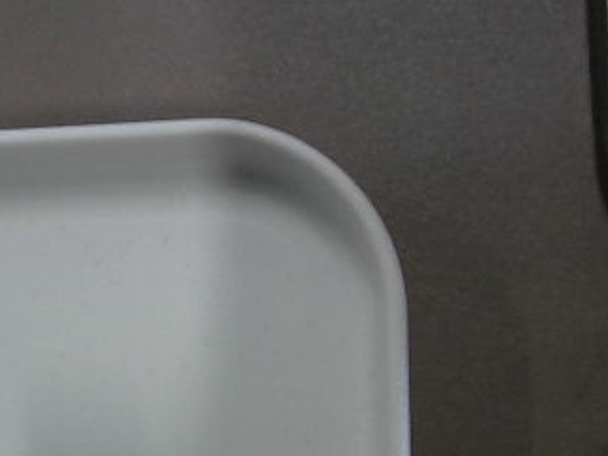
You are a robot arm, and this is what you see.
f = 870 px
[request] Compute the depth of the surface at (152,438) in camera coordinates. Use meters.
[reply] 0.156 meters
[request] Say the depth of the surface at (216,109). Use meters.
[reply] 0.161 meters
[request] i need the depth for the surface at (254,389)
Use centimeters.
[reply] 15.5 centimeters
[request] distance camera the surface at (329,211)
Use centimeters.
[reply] 15.6 centimeters
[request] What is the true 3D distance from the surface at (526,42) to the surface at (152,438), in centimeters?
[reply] 9.7 centimeters
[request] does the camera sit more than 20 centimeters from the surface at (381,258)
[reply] no
